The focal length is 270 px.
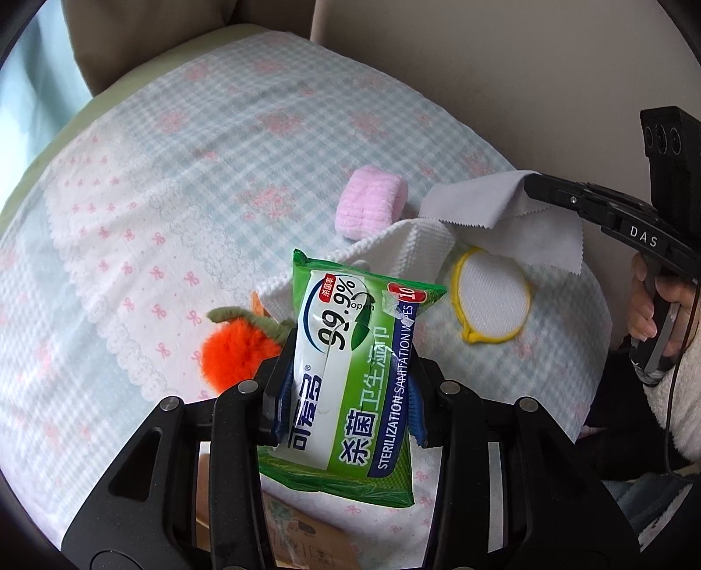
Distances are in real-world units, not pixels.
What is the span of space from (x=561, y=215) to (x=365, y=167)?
0.18 m

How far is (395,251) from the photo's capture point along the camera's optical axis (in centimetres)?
20.1

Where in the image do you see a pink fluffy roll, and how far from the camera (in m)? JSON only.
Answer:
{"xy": [372, 204], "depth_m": 0.230}

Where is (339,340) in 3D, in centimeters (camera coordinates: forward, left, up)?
(9.3, 0.4, -2.5)

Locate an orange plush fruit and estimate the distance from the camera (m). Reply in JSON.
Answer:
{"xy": [236, 350], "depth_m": 0.169}

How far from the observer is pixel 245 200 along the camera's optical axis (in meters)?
0.26

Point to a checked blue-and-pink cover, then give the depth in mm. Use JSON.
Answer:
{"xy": [197, 176], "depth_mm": 253}

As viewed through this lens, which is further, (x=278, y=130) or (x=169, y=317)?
(x=278, y=130)

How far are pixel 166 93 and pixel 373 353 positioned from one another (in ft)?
1.49

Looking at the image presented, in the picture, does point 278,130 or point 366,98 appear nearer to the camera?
point 278,130

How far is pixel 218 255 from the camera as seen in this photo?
0.24 meters

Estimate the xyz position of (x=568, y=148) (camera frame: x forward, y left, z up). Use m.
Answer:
(0.363, -0.429, 0.236)

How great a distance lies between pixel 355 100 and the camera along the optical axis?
1.093ft

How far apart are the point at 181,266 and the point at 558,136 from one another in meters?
0.64

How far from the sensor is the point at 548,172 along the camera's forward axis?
43.5 centimetres

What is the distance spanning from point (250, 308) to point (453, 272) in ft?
0.68

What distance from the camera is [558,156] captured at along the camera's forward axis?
1.288ft

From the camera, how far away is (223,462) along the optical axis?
0.05 metres

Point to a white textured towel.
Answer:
(420, 238)

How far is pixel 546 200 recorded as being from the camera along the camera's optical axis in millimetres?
150

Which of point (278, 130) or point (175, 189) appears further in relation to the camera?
point (278, 130)
